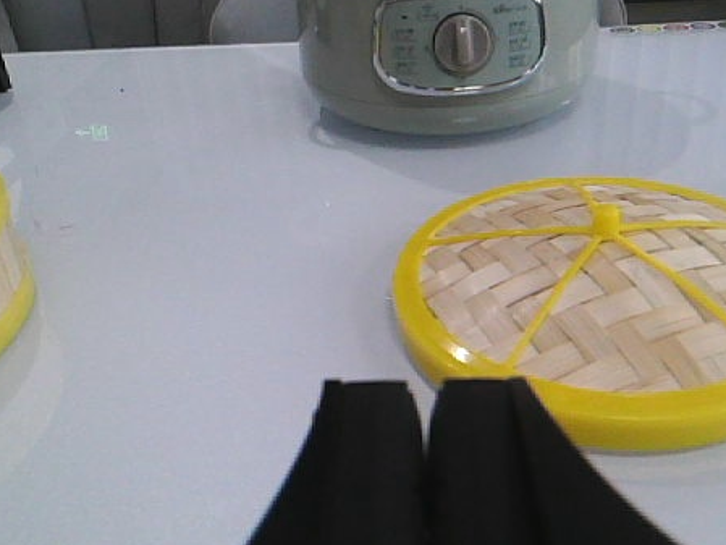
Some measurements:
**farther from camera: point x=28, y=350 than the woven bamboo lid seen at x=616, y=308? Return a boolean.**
true

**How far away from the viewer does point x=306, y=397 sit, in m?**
roughly 0.376 m

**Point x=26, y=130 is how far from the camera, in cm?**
roughly 68.8 cm

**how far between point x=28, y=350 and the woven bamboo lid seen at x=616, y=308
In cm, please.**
roughly 29.4 cm

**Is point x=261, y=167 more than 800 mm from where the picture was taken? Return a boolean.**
false

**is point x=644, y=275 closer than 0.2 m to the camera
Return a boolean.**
false

